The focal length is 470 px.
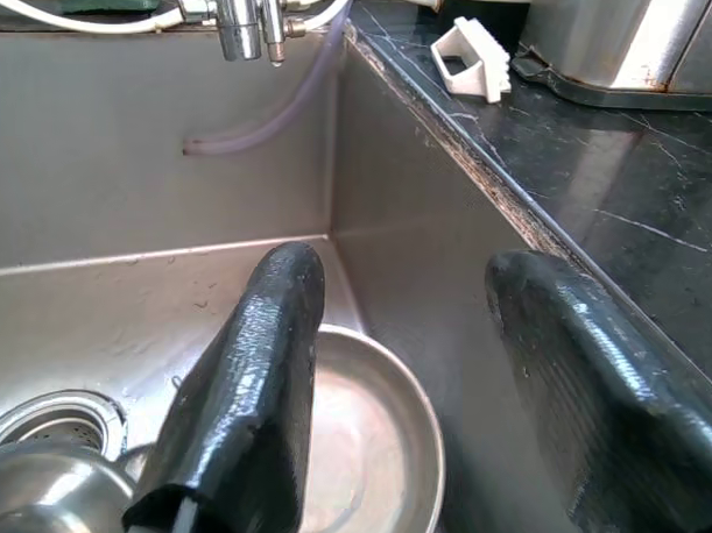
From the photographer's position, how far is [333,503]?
29.8cm

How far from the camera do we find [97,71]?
356mm

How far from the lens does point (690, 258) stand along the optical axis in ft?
0.552

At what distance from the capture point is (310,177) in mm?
463

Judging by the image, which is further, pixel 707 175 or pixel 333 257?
pixel 333 257

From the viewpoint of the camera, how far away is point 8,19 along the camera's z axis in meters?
0.329

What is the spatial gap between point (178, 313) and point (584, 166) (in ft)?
1.164

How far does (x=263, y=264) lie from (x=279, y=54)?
0.228 m

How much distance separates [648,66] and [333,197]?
0.293 meters

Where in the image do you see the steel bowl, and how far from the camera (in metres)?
(361, 452), 0.312 metres

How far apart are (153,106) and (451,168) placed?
28.0 centimetres

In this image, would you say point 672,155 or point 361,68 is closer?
point 672,155

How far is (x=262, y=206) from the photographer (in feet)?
1.549

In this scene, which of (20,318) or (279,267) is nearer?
(279,267)

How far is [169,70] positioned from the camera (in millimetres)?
370

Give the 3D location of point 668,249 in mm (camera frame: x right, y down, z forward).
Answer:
(115, -6, 171)

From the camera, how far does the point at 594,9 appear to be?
0.257 meters

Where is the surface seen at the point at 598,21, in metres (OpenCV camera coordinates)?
(0.135, -0.137, 0.257)
